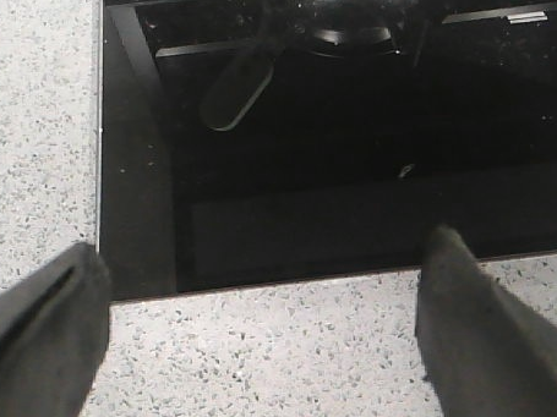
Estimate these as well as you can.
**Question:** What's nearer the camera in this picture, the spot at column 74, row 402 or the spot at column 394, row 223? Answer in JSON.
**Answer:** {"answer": "spot at column 74, row 402"}

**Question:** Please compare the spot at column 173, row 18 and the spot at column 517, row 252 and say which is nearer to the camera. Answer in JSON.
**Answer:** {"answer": "spot at column 517, row 252"}

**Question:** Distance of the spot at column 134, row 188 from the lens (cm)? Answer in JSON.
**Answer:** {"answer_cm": 29}

